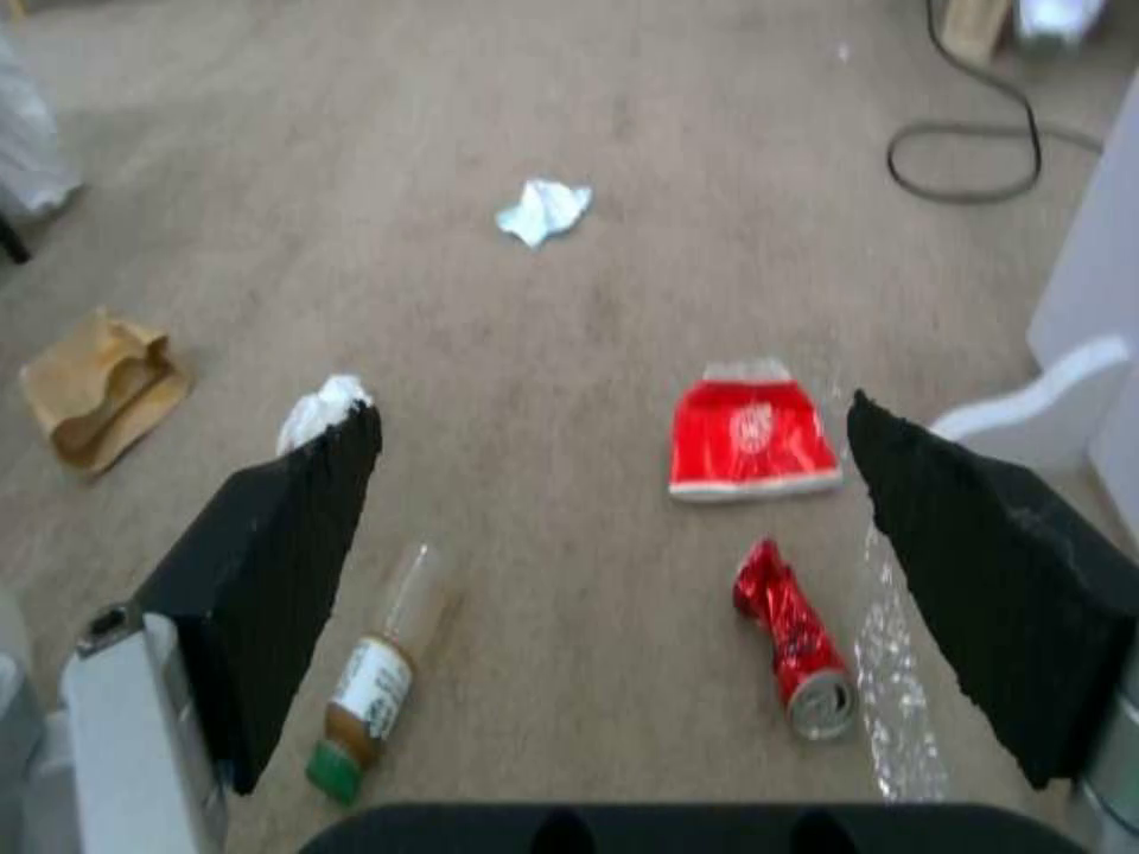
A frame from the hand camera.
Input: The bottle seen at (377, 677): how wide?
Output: 50 mm
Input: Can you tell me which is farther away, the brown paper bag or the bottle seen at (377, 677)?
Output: The brown paper bag
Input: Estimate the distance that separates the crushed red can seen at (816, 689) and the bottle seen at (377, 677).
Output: 335 mm
